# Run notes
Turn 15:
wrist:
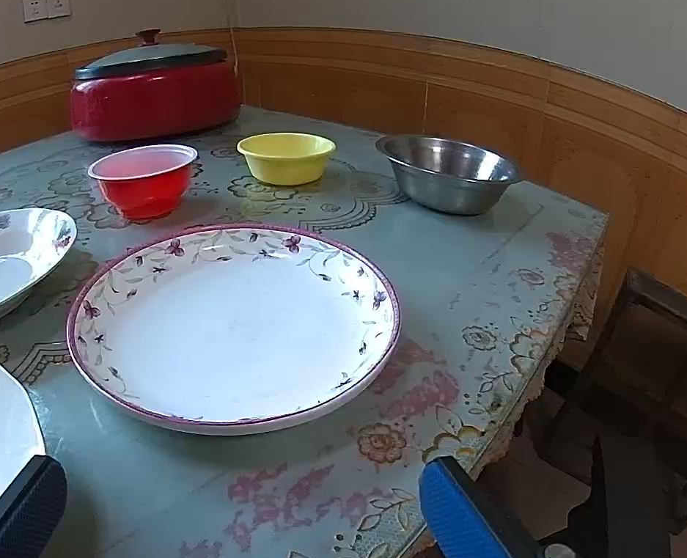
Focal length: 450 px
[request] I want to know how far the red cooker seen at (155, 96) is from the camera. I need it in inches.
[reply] 26.0 inches or so.
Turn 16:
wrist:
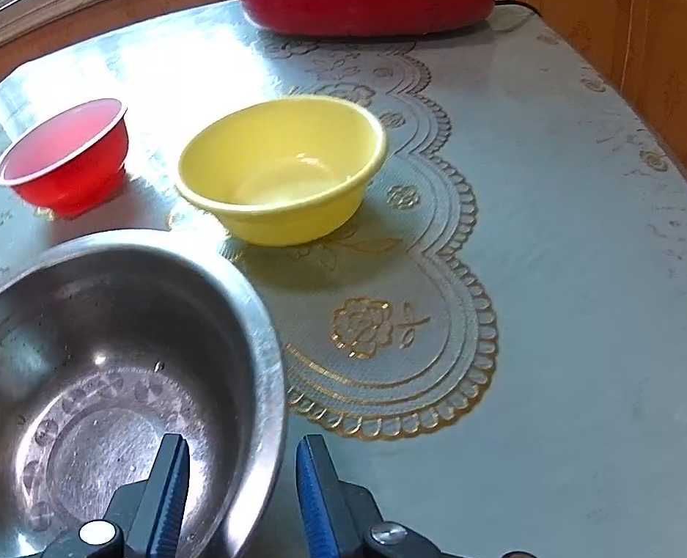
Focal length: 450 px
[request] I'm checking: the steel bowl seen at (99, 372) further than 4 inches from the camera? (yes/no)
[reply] yes
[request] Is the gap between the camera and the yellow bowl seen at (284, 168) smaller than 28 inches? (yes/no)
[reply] yes
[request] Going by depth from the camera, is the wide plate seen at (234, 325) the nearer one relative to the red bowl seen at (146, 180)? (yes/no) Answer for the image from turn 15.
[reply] yes
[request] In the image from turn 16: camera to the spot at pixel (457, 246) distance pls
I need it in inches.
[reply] Estimated at 9.5 inches.
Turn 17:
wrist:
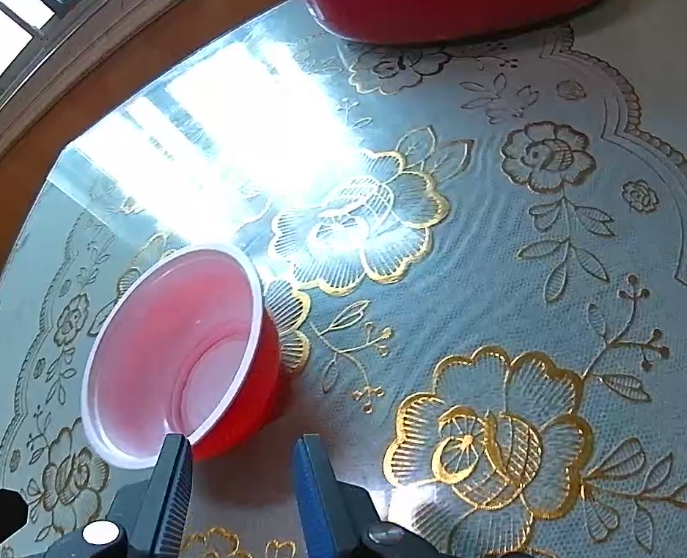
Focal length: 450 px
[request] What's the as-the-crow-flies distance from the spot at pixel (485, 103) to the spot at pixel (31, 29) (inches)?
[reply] Roughly 60.7 inches in a straight line.
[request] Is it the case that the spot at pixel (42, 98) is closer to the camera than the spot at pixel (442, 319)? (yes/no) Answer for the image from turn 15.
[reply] no
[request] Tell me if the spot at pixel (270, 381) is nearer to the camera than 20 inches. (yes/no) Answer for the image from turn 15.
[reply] yes
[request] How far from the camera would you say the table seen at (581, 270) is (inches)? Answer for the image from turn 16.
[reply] Close to 8.8 inches.
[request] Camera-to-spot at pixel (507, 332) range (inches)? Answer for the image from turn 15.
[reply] 12.7 inches or so.
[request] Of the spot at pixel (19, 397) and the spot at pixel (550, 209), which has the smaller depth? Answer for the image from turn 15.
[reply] Looks like the spot at pixel (19, 397).
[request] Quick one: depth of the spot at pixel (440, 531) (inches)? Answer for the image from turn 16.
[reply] Close to 5.8 inches.
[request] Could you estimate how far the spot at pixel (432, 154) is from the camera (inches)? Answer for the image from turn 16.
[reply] Approximately 11.8 inches.
